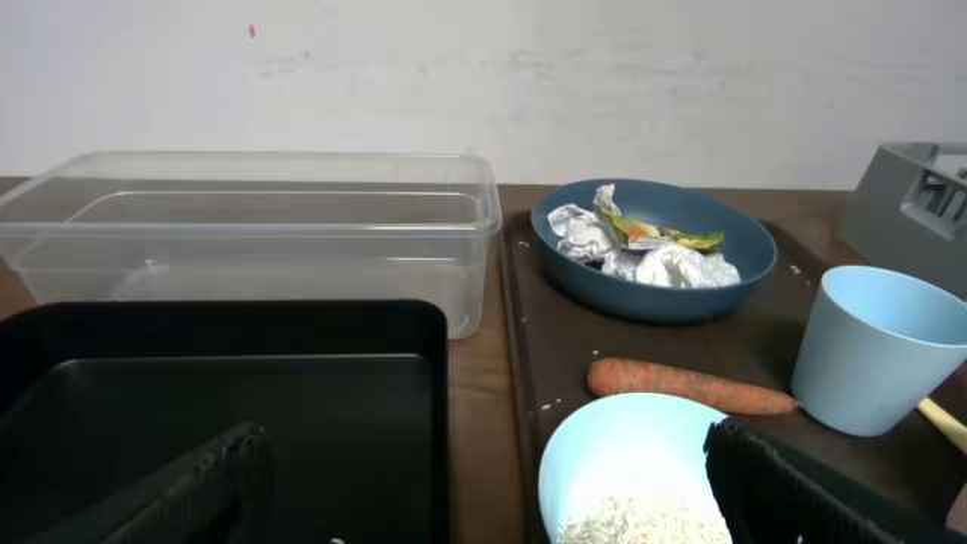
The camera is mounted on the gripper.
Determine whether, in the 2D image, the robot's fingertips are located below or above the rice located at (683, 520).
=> above
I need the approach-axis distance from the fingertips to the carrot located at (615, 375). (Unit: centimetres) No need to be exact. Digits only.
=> 18
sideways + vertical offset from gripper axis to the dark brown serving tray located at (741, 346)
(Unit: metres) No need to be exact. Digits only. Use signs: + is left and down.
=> [-0.19, 0.14]
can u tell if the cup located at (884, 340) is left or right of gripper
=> right
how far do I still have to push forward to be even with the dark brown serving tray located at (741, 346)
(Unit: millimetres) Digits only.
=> 232
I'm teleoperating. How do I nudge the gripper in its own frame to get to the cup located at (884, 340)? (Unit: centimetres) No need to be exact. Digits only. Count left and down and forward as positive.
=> [-21, 7, 14]
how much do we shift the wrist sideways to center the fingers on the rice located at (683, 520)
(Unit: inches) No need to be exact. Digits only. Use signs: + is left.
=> -4
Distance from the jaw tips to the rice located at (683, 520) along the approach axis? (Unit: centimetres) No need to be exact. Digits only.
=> 9
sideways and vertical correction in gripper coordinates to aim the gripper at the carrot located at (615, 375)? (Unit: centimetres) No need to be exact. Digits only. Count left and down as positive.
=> [-8, 12]
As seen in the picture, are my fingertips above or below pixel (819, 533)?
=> above
